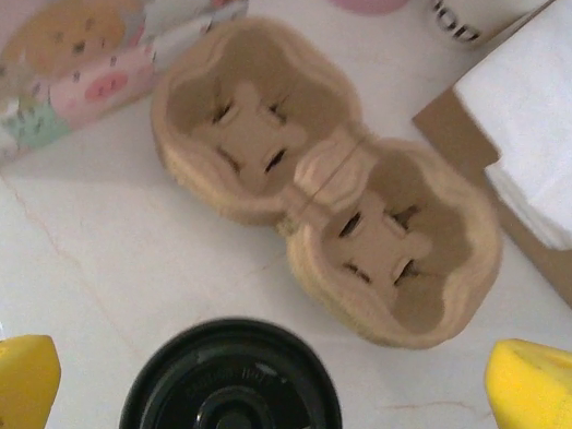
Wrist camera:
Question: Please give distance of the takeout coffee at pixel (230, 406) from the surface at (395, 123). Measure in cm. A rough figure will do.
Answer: I'd say 26 cm.

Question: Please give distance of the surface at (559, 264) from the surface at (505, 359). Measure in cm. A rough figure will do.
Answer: I'd say 28 cm.

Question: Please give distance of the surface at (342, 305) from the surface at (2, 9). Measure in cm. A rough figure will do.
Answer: I'd say 20 cm.

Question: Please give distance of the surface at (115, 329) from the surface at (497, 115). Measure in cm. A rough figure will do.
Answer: I'd say 31 cm.

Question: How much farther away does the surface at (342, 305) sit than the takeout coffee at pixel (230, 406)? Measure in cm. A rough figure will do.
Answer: It's 6 cm deeper.

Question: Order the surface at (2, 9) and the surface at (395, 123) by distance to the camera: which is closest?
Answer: The surface at (2, 9) is nearer the lens.

